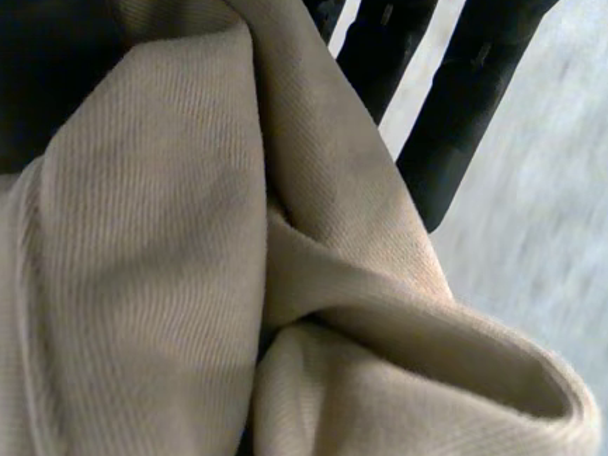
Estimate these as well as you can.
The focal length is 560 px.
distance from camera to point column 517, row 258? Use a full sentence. In this image, the depth of point column 517, row 258 is roughly 0.560 m.
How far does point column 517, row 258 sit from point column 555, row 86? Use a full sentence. The 3D distance between point column 555, row 86 and point column 517, row 258 comes to 0.185 m.
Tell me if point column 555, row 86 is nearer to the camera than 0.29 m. No
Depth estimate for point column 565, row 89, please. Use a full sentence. In camera coordinates, point column 565, row 89 has a depth of 0.595 m.
